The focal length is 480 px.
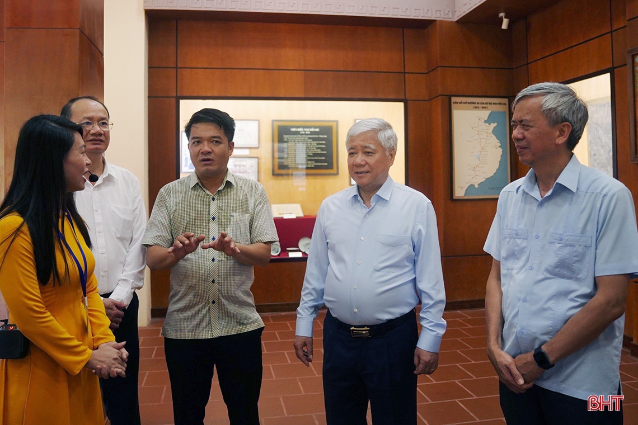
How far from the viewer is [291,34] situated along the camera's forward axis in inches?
244

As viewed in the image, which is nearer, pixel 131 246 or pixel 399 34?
pixel 131 246

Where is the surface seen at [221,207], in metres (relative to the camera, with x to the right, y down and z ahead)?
(-0.47, -0.03, 2.32)

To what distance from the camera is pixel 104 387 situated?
8.20 feet

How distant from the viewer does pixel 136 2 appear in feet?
18.4

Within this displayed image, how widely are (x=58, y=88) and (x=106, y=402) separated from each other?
1831 millimetres

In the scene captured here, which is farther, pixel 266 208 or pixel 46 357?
pixel 266 208

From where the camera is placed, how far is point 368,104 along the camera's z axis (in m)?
6.45

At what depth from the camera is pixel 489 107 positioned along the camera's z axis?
637 cm

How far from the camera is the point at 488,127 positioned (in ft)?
20.9

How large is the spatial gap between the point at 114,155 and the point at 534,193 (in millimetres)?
4882

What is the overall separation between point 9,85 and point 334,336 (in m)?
2.43

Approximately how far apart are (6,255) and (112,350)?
0.48 meters

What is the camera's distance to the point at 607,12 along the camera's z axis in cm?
493

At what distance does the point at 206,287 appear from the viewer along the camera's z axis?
88.3 inches

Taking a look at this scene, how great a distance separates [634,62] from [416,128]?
270 centimetres

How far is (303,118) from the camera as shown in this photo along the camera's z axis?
6.34 meters

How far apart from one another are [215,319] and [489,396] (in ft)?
7.64

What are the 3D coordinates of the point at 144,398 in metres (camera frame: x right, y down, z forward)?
(-1.28, 1.37, 3.56)

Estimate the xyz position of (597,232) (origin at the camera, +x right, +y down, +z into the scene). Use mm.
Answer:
(982, 70, 1706)

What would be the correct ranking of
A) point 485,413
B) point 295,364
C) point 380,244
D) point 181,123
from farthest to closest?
point 181,123
point 295,364
point 485,413
point 380,244

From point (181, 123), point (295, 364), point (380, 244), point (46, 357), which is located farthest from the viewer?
point (181, 123)

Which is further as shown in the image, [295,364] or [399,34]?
[399,34]
